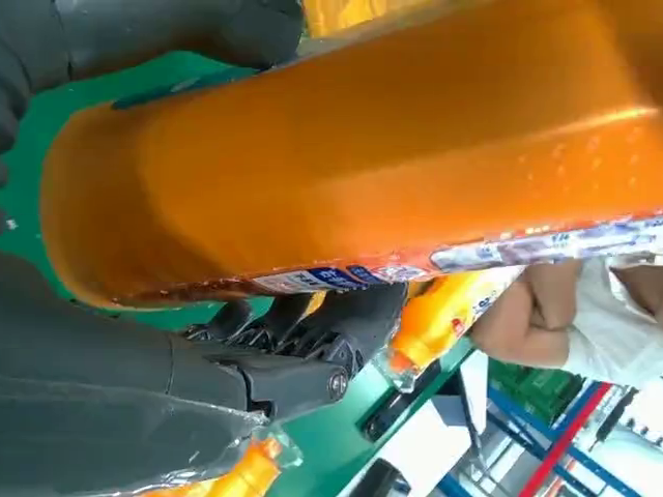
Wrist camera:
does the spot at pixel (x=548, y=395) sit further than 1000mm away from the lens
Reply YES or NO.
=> YES
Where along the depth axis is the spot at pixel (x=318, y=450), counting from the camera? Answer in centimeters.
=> approximately 61.2cm
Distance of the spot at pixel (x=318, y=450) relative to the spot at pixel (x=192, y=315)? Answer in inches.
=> approximately 14.5in
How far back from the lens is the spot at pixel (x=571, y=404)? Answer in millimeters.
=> approximately 2624mm
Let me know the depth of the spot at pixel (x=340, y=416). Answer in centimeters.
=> approximately 60.7cm
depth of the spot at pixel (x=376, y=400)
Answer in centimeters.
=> approximately 66.6cm
